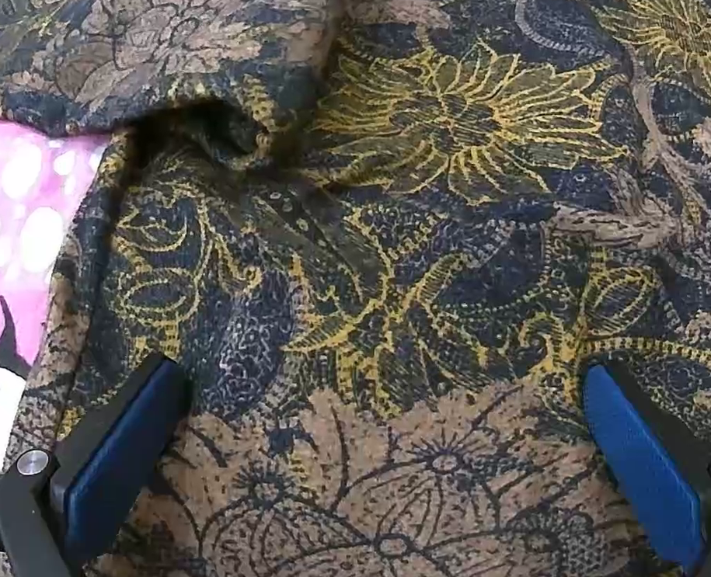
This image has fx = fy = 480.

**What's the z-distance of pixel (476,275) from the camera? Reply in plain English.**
Measured from the camera, pixel (476,275) is 4.7 inches away.

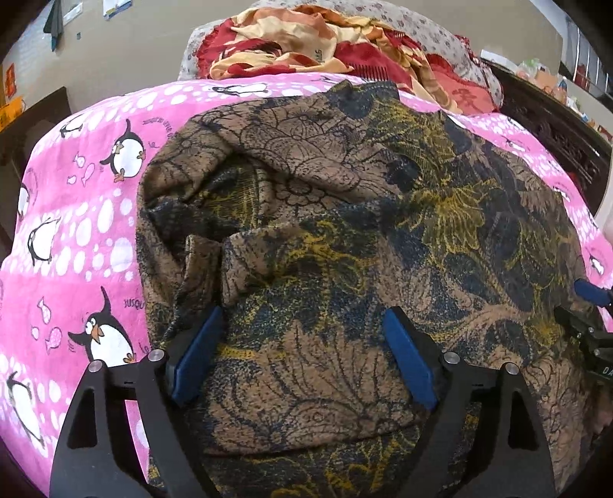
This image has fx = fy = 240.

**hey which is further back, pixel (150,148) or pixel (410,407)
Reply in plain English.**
Out of pixel (150,148) and pixel (410,407), the one further from the camera is pixel (150,148).

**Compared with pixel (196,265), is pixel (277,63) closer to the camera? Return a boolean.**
false

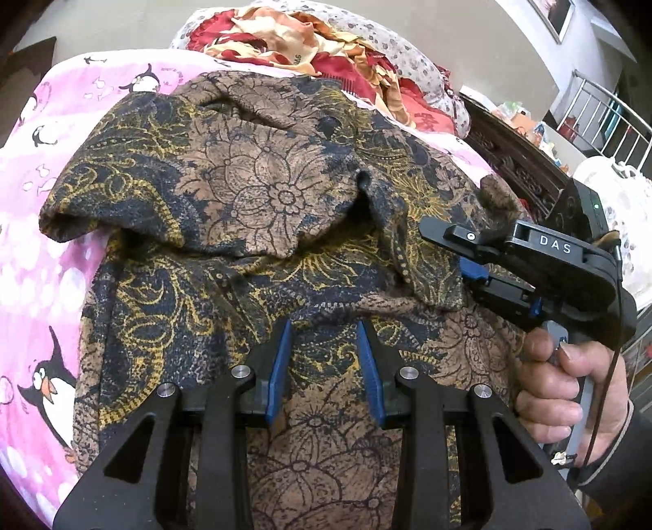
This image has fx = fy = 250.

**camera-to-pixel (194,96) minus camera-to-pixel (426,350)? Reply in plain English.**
Seen from the camera, pixel (194,96) lies further off than pixel (426,350) by about 1.2 inches.

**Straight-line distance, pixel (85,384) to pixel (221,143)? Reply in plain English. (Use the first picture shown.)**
The estimated distance from pixel (221,143) to pixel (85,384) is 3.1 inches.

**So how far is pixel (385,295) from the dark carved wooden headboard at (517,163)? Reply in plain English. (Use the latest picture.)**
The distance from pixel (385,295) to the dark carved wooden headboard at (517,163) is 52.7 inches.

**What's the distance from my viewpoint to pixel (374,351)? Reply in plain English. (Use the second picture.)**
Pixel (374,351) has a depth from the camera of 3.8 inches.

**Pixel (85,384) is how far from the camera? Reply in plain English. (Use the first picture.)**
The distance from the camera to pixel (85,384) is 4.2 inches.

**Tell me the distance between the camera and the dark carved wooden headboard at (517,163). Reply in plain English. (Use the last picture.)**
The distance between the lens and the dark carved wooden headboard at (517,163) is 35.8 inches.

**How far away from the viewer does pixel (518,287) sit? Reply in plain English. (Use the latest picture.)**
The estimated depth of pixel (518,287) from the camera is 5.8 inches.

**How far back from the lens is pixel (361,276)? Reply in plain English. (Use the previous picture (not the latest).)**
The picture puts pixel (361,276) at a depth of 4.5 inches.

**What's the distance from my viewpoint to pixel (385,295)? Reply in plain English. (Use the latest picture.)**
From where the picture was taken, pixel (385,295) is about 5.6 inches away.

